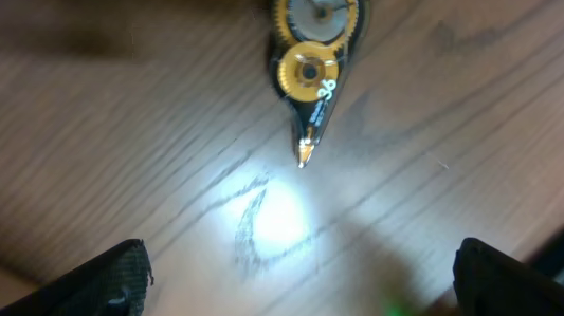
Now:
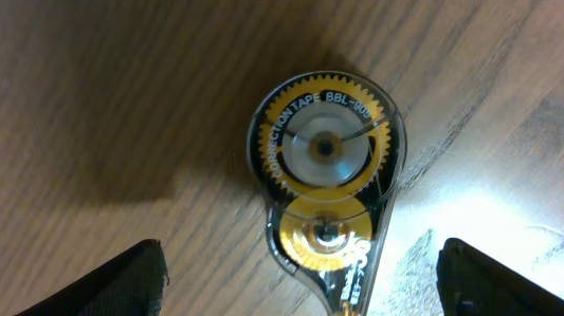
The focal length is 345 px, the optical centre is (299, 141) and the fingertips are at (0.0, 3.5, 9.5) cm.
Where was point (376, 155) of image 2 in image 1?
[347, 29]
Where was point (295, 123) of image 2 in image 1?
out of view
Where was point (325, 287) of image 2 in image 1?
[300, 111]
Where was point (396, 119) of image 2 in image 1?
[364, 4]
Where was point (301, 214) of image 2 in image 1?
[296, 56]
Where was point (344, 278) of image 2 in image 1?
[314, 106]
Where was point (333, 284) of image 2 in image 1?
[306, 110]
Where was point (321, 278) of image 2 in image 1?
[298, 105]
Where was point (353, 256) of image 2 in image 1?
[324, 90]
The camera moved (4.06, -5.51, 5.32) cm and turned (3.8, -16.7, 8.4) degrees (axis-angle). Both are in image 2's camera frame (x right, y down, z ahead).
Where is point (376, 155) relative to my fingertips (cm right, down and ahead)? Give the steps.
In image 1: (347, 29)
Lens distortion: small
Corrected for the turn = (347, 29) rotated by (-3.8, 16.7, -8.4) degrees = (437, 32)
Disparity in y = 32 - 155 = -123 px
Pixels from centre = 32 - 141 = -109 px
Depth = (focal length × move down - pixels from centre × move ahead) / disparity = (345 × (-5.51) - (-109) × 5.32) / (-123) = (-1900.95 - (-579.88)) / (-123) = -1321.07 / (-123) = 10.7 cm
Right of the camera = (x - centre x) × depth / focal length = (376 - 299) × 10.7 / 345 = 2.4 cm
Down from the camera = (y - centre y) × depth / focal length = (155 - 141) × 10.7 / 345 = 0.4 cm
From the fingertips = (right, down, depth) - fingertips = (2.4, 0.4, 10.7) - (0.0, 3.5, 9.5) = (2.4, -3.1, 1.2) cm
Would the fingertips close on that exact spot? no
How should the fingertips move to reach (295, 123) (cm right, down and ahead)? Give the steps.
In image 1: out of view, so can't triangulate
Depth ≈ 10.1 cm
Right of the camera = (x - centre x) × depth / focal length = (295 - 299) × 10.1 / 345 = -0.1 cm
Down from the camera = (y - centre y) × depth / focal length = (123 - 141) × 10.1 / 345 = -0.5 cm
From the fingertips = (right, down, depth) - fingertips = (-0.1, -0.5, 10.1) - (0.0, 3.5, 9.5) = (-0.1, -4.0, 0.6) cm
Would the fingertips close on that exact spot? no
